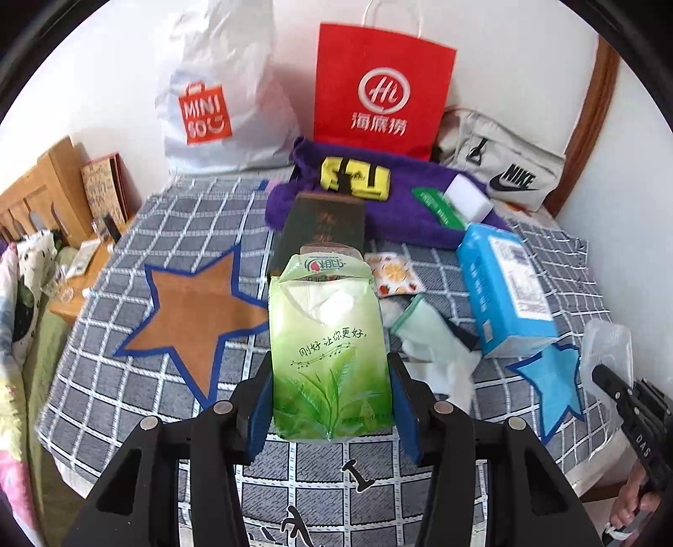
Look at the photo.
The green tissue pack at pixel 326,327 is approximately 4.9 centimeters in width.
